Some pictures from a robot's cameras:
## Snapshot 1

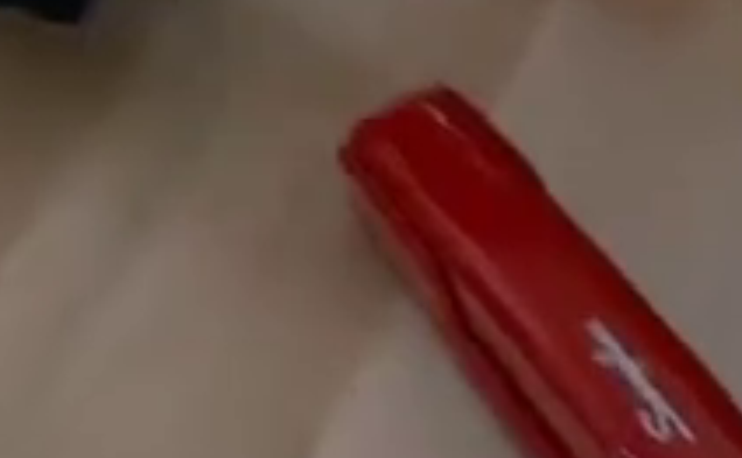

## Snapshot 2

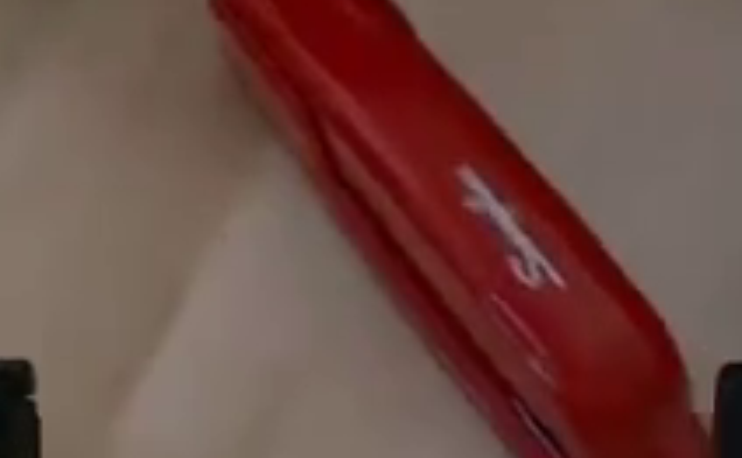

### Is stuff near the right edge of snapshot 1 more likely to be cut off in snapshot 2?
no

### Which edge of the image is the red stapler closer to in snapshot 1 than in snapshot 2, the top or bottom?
bottom

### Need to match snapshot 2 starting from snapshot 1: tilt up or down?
down

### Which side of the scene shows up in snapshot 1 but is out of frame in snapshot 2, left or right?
left

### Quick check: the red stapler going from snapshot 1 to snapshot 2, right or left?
left

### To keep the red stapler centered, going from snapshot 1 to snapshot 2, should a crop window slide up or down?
up

